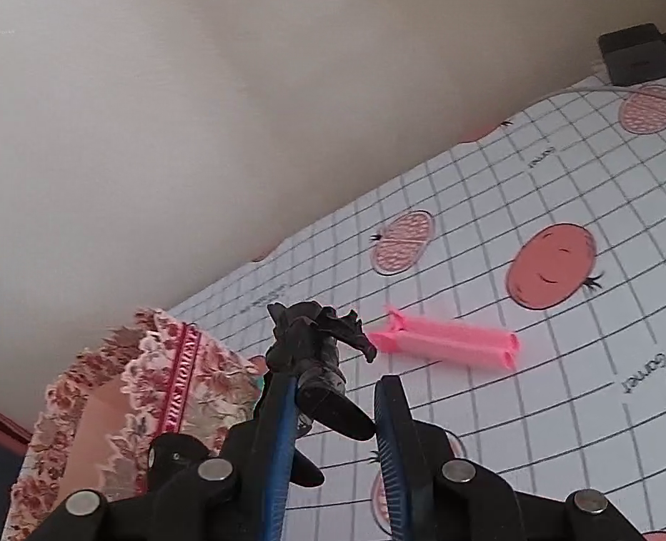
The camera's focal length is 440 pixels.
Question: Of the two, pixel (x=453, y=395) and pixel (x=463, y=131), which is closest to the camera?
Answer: Pixel (x=453, y=395).

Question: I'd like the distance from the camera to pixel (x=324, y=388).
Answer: 136 millimetres.

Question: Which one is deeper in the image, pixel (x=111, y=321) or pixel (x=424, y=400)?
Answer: Pixel (x=111, y=321).

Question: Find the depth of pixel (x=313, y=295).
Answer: 423 millimetres.

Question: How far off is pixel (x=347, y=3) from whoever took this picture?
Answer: 383 millimetres.

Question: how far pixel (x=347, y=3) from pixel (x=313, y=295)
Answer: 297 millimetres.

